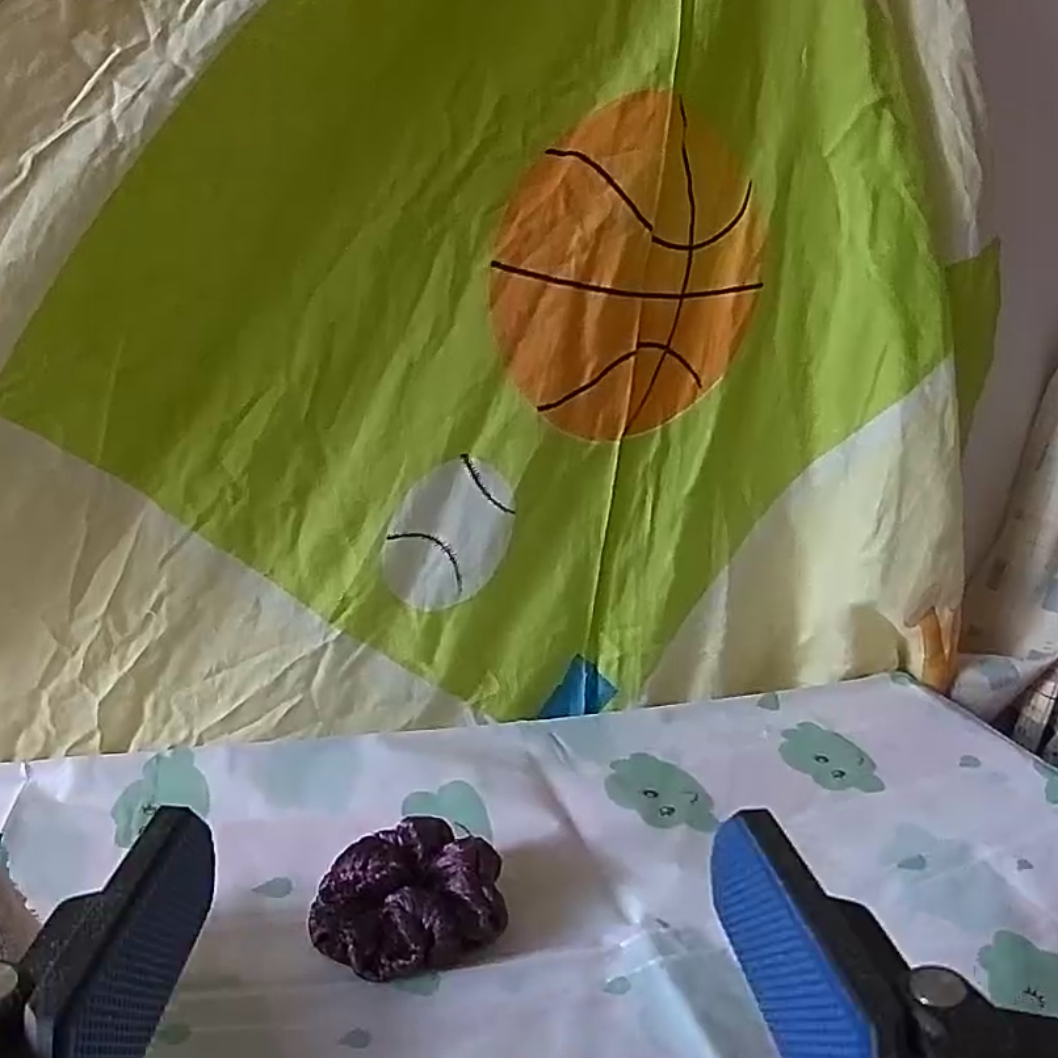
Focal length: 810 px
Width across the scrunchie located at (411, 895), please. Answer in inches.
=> The scrunchie located at (411, 895) has a width of 2.6 inches.
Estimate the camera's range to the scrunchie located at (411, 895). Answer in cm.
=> The distance from the camera to the scrunchie located at (411, 895) is 24.3 centimeters.
